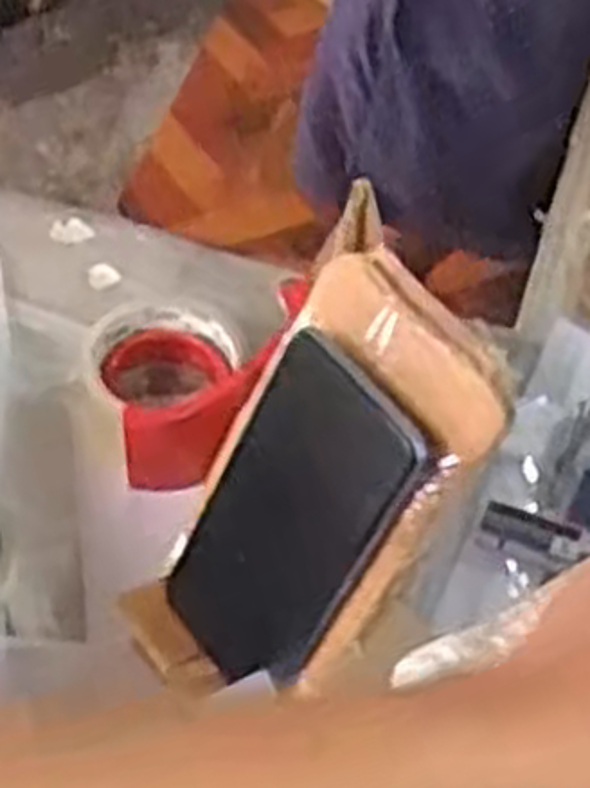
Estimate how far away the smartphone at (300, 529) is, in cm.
59.2
